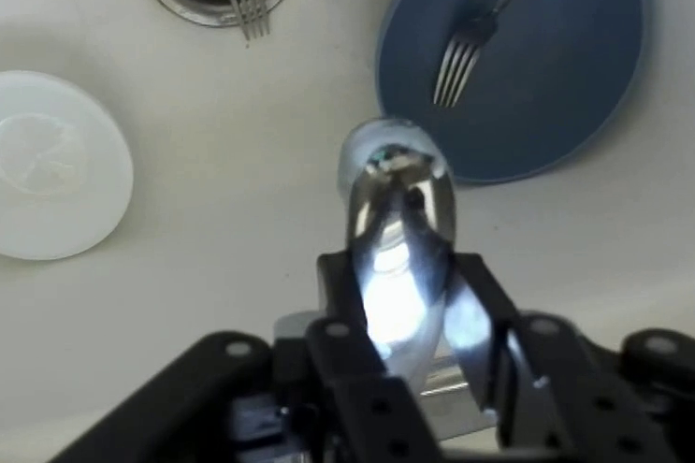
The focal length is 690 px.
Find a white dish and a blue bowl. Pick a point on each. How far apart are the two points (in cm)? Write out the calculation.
White dish: pixel (26, 149), depth ≈ 46.8 cm
Blue bowl: pixel (555, 69), depth ≈ 45.2 cm
Difference across the image ≈ 35.8 cm
Depth difference = 46.8 − 45.2 = 1.6 cm
Total distance = √(difference across the image² + depth difference²) = √(35.8² + 1.6²) = 35.8 cm
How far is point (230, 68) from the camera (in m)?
0.49
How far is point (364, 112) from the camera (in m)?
0.50
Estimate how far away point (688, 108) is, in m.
0.40
